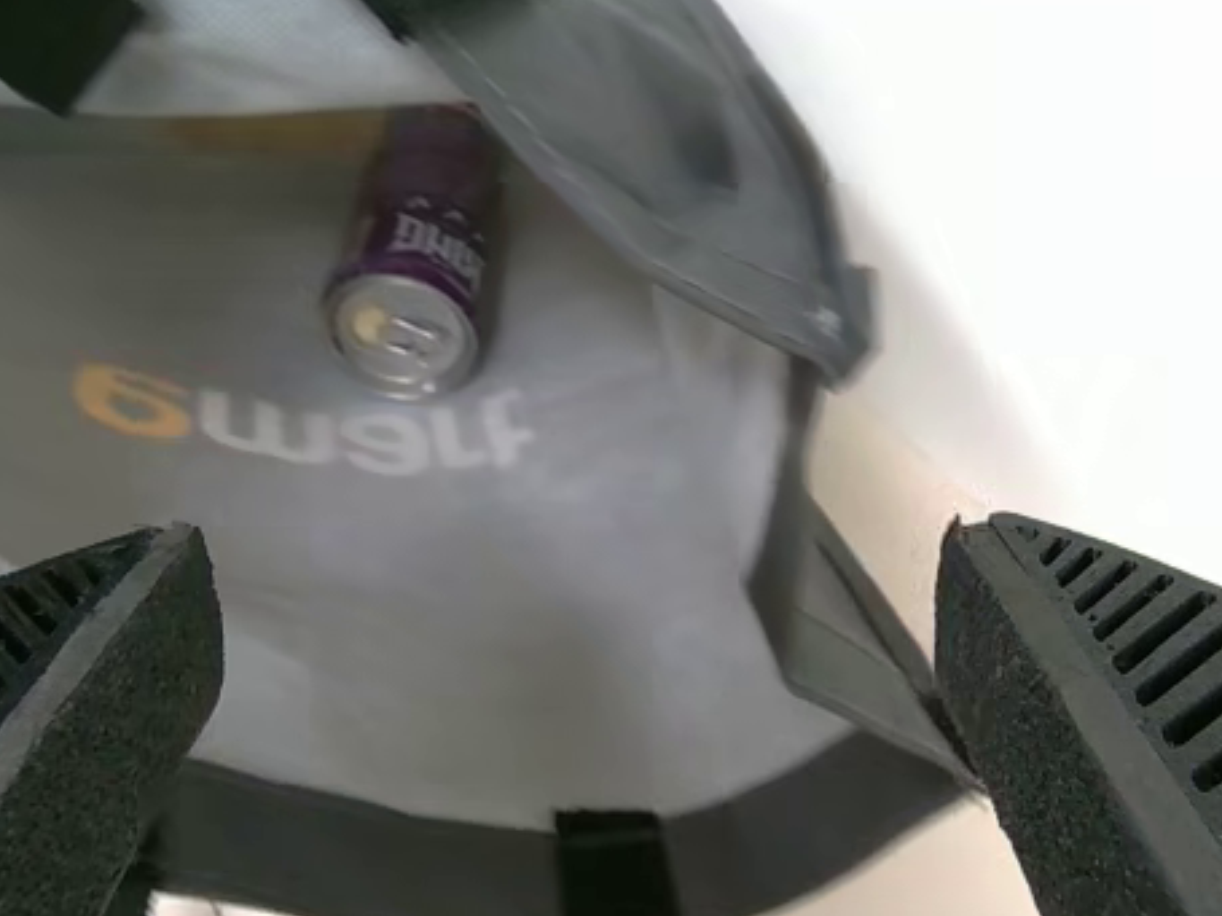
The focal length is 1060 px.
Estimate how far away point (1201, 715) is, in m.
0.08
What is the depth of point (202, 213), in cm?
43.6
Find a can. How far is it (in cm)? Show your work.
Position in the image: (404, 288)
Edges: (351, 243), (487, 260)
Size in pixels = √((487 − 351)² + (260 − 243)²) = 137 px
Physical size ≈ 5.1 cm
Depth = focal length × physical size ÷ size in pixels = 1060 × 5.1 ÷ 137 = 39.5 cm
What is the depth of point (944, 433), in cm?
44.8
